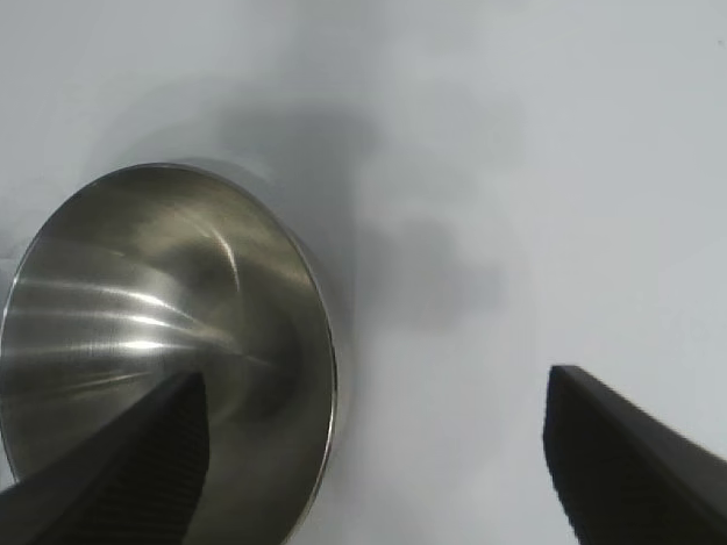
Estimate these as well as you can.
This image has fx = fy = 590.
The z-distance from the camera to the spot at (526, 192) is 0.314 m.
A string stretched from the spot at (311, 142) to the spot at (261, 151) would measure 0.034 m.
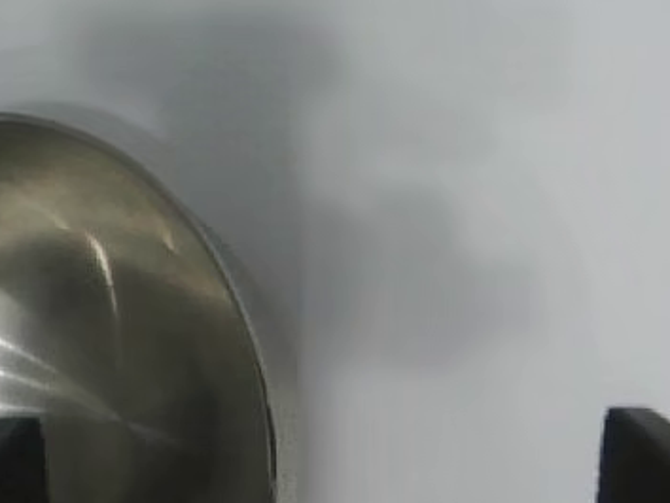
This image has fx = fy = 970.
The z-distance from the camera to the spot at (532, 433) is 0.313 m.
A string stretched from the spot at (419, 65) to the spot at (265, 188) would measure 0.070 m.
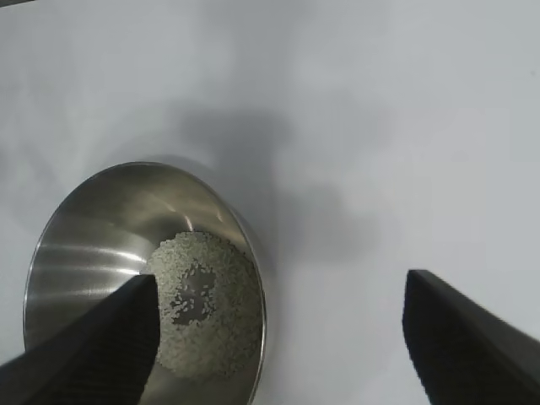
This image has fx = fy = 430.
The z-distance from the camera to the spot at (242, 292) is 0.341 m.
A string stretched from the spot at (281, 116) to the spot at (359, 82) would measure 0.068 m.
